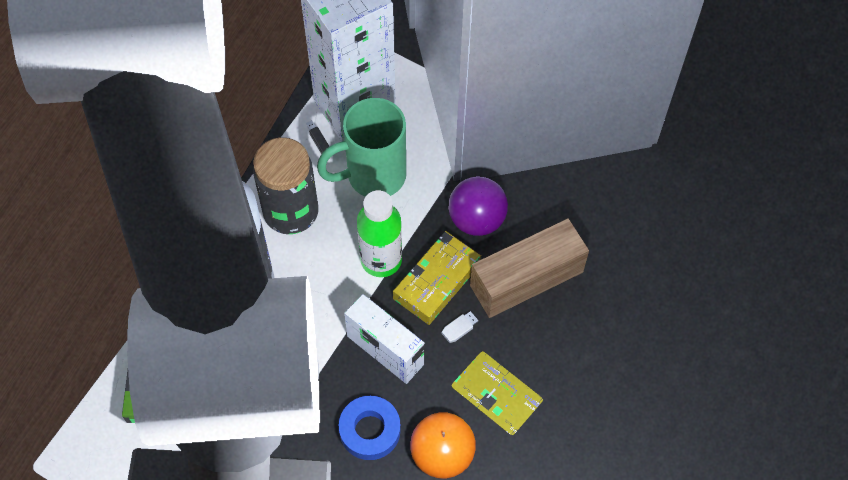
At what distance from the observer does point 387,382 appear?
1.369 meters

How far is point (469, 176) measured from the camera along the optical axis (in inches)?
57.88

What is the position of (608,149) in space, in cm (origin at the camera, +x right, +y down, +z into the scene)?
(21.6, -10.6, 148.4)

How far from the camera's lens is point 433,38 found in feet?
4.665

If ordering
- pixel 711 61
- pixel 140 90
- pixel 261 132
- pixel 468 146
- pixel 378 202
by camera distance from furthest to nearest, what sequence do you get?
pixel 261 132
pixel 711 61
pixel 468 146
pixel 378 202
pixel 140 90

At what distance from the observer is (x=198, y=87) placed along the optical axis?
2.226 ft

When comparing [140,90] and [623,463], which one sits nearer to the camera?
[140,90]

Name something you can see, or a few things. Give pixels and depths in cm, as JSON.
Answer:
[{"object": "bottle", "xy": [379, 235], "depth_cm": 133.4}, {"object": "plug", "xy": [317, 137], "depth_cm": 148.8}]

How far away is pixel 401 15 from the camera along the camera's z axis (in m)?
1.584

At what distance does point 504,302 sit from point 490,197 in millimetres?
117

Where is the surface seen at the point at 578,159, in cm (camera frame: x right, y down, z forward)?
(18.2, -9.5, 149.0)

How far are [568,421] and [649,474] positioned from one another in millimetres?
100

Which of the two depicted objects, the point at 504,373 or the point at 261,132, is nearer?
the point at 504,373

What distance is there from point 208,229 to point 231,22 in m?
1.848

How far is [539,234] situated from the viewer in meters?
1.386

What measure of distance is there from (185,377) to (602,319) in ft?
2.577

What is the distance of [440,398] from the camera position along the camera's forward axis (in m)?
1.361

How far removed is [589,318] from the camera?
4.604 feet
